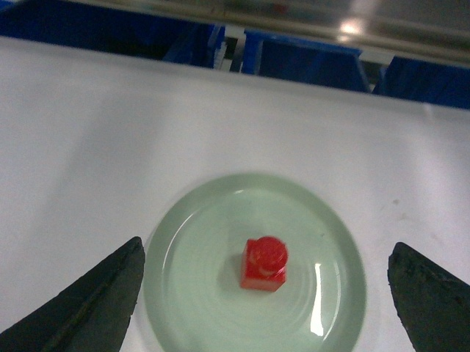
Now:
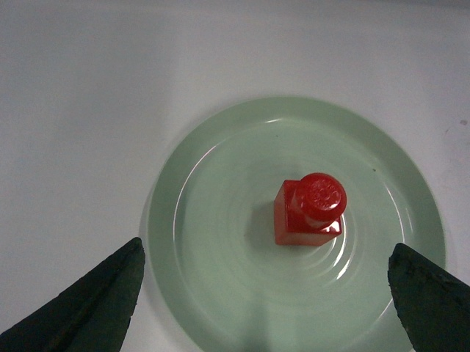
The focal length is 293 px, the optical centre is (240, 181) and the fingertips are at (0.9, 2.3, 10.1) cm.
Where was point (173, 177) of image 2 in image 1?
[166, 229]
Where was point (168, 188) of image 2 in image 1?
[162, 239]
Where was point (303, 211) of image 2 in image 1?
[258, 263]
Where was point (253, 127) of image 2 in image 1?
[232, 195]
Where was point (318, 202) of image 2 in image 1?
[268, 257]
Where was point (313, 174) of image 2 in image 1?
[267, 236]
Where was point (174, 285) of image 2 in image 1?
[158, 314]
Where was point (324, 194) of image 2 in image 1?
[272, 252]
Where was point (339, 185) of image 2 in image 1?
[283, 246]
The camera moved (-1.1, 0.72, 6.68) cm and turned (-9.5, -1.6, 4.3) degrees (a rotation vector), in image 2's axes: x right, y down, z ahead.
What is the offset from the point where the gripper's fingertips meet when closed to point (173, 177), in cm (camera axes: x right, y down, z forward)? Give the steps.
Match in image 1: (166, 229)
Lens distortion: small
Corrected for the turn = (166, 229) rotated by (9.5, 1.6, -4.3) degrees = (178, 185)
Disparity in y = 185 − 177 = 8 px, too small to triangulate
Depth by eye ≈ 19.9 cm
Right of the camera = (x − centre x) × depth ÷ focal length = (173 − 240) × 19.9 ÷ 293 = -4.6 cm
Down from the camera = (y − centre y) × depth ÷ focal length = (177 − 181) × 19.9 ÷ 293 = -0.3 cm
Offset = (right, down, depth) − fingertips = (-4.6, -0.3, 19.9) − (0.9, 2.3, 10.1) = (-5.5, -2.6, 9.8) cm
Between the fingers? no
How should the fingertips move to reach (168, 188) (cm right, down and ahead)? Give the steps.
Match in image 1: (162, 239)
Lens distortion: small
Corrected for the turn = (162, 239) rotated by (9.5, 1.6, -4.3) degrees = (175, 195)
Disparity in x = 175 − 168 = 7 px, too small to triangulate
Depth by eye ≈ 19.6 cm
Right of the camera = (x − centre x) × depth ÷ focal length = (168 − 240) × 19.6 ÷ 293 = -4.8 cm
Down from the camera = (y − centre y) × depth ÷ focal length = (188 − 181) × 19.6 ÷ 293 = 0.5 cm
Offset = (right, down, depth) − fingertips = (-4.8, 0.5, 19.6) − (0.9, 2.3, 10.1) = (-5.7, -1.8, 9.5) cm
Between the fingers? no
